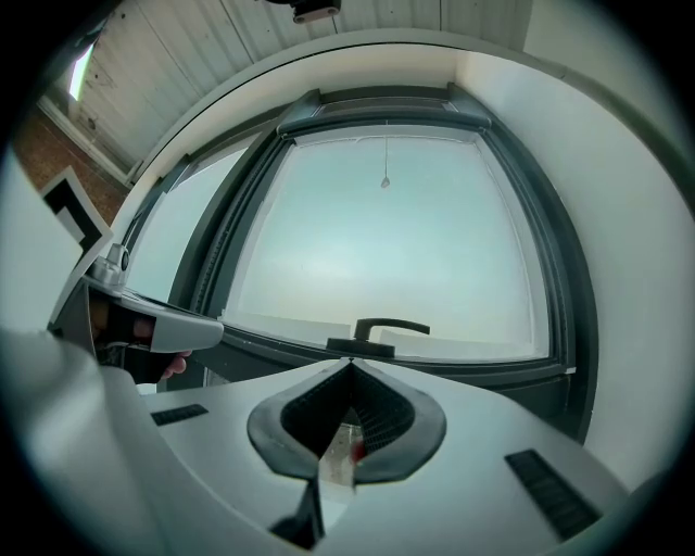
Operator: How much further from the camera does the surface at <438, 144> appear to be than the surface at <476, 167>? Give it in cm. Roughly is fine. Digits only.
Robot: 6
Operator: Figure out whether the surface at <261, 193> or the surface at <354, 255> is nearer the camera.
Robot: surface at <354, 255>
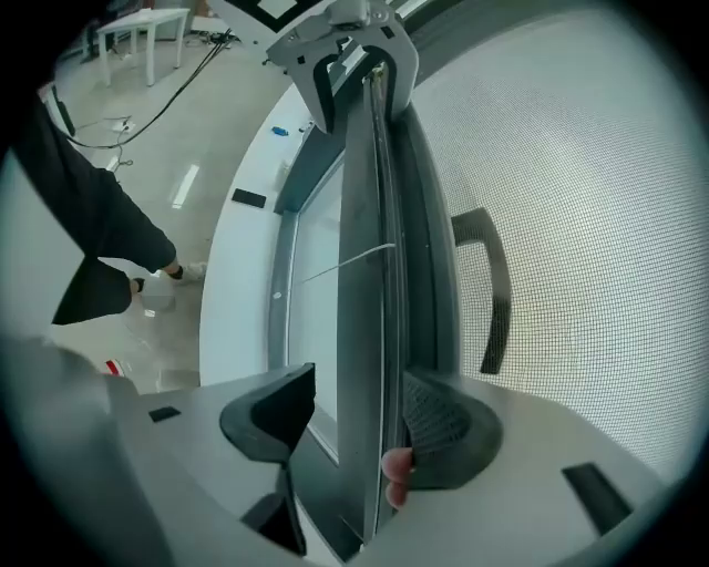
Operator: Figure out whether the surface at <372, 184> or the surface at <297, 205> is nearer the camera.
Robot: surface at <372, 184>
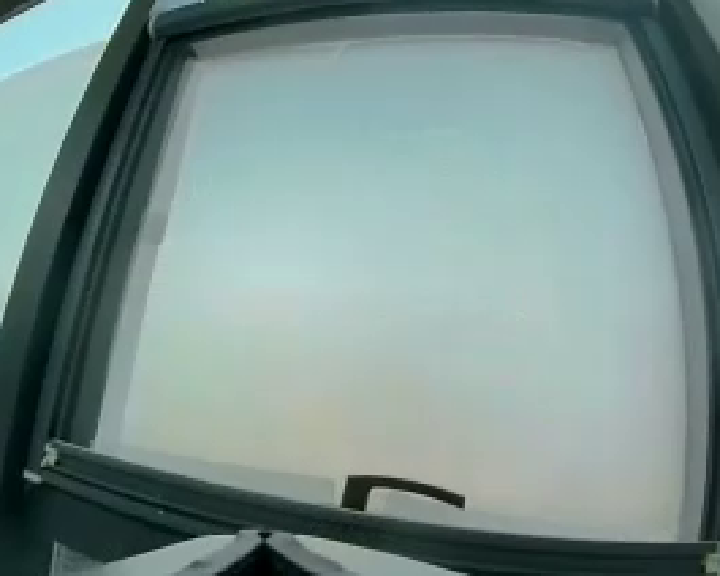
Operator: Figure out whether the surface at <528, 400> or the surface at <389, 237> is nearer the camera.
Robot: surface at <528, 400>
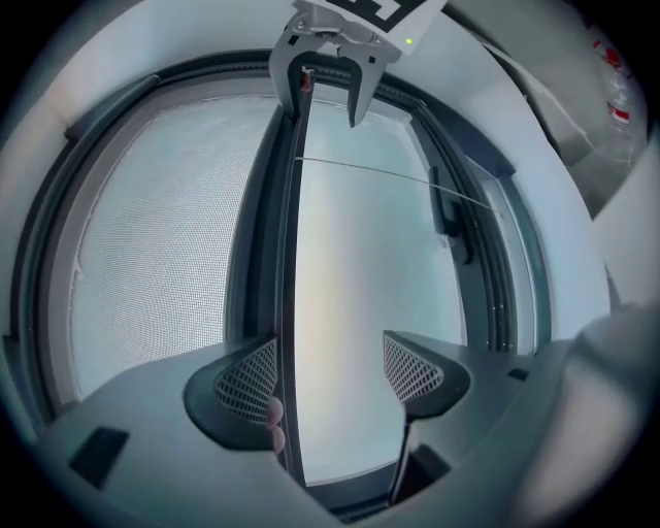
Operator: Figure out whether the surface at <197, 255> or the surface at <223, 146> is nearer the camera.
Robot: surface at <197, 255>
